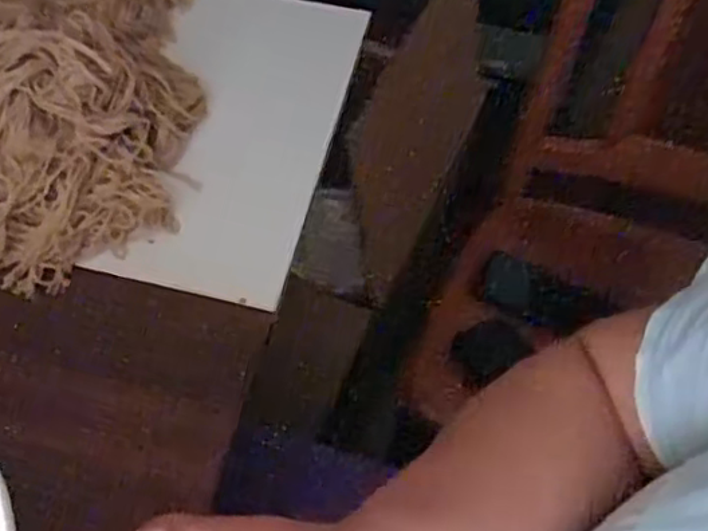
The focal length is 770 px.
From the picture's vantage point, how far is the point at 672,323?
0.336 meters

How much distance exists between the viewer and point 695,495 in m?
0.265

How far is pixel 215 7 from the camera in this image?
726 mm

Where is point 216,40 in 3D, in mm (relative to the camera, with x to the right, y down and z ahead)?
(-143, -223, 769)

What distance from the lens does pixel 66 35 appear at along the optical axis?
492mm

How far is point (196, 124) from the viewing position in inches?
21.74

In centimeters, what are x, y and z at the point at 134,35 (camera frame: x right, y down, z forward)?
(-17.8, -18.2, 60.3)

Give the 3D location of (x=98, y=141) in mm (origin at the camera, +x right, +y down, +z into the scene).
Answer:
(-165, -79, 475)

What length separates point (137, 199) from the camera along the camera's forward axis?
47.9 cm

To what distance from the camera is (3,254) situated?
45.1cm

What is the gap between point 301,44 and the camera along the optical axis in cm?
79.7

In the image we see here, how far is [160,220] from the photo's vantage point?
485 millimetres
